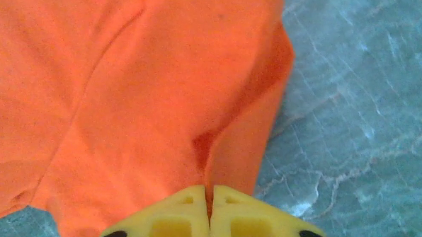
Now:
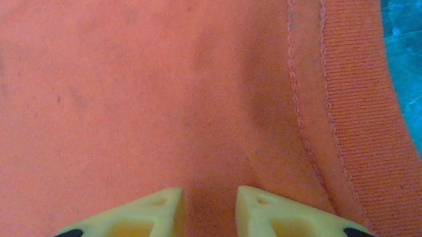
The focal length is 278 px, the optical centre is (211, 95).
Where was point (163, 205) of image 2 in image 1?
on the gripper
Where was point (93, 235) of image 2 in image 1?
on the gripper
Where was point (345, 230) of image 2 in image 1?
on the gripper
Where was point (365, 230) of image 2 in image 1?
on the gripper
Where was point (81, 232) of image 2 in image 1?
on the gripper
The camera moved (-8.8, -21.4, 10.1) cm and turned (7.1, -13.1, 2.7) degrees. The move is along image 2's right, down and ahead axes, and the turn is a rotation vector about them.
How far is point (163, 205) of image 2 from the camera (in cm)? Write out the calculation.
In image 1: it moves with the camera, so can't triangulate
Depth by eye: about 7.7 cm
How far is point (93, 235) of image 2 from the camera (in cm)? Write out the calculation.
In image 1: it moves with the camera, so can't triangulate
Depth by eye: about 6.2 cm
